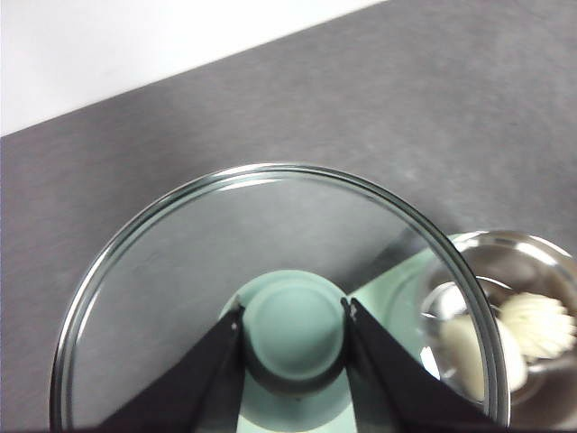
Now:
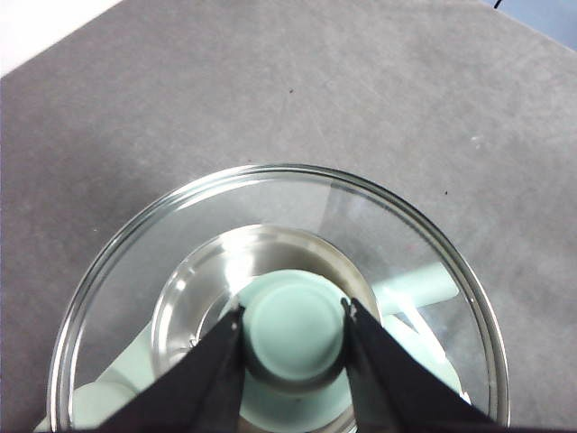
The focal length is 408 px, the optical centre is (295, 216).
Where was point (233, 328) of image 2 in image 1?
on the gripper
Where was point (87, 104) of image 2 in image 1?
[333, 84]
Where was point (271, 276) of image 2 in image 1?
moved
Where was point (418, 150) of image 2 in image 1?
out of view
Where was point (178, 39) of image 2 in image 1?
[418, 49]
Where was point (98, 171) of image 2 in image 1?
[332, 143]
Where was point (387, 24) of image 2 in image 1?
out of view
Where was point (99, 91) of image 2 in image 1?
[345, 76]
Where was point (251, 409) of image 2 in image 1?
moved
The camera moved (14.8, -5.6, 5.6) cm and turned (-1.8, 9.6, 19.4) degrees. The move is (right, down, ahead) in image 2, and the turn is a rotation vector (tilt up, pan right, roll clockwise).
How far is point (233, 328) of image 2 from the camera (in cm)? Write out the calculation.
Same point in image 1: it moves with the camera, so can't triangulate
Depth by eye ≈ 10.2 cm
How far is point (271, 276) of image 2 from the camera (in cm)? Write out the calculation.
Same point in image 1: it moved, so can't triangulate
Depth by eye ≈ 11.7 cm
